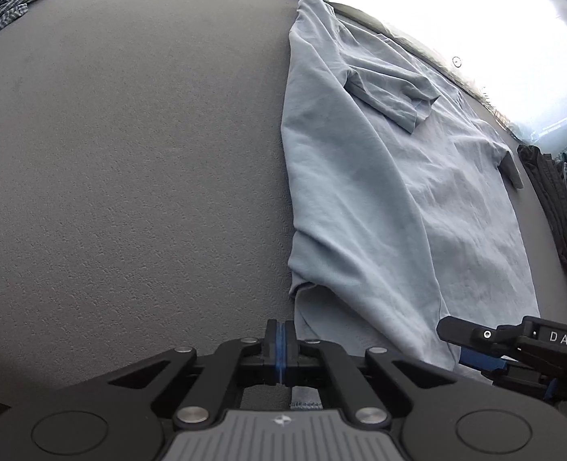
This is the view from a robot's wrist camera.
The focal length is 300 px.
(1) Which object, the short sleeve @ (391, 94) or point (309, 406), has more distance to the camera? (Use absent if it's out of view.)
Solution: short sleeve @ (391, 94)
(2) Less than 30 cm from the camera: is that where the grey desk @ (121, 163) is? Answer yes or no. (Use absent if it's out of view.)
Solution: Yes
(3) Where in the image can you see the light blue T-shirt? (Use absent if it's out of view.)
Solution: (383, 187)
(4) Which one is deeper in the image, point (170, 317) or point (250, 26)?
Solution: point (250, 26)
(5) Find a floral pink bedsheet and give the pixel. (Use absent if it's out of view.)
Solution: absent
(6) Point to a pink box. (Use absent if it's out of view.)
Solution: absent
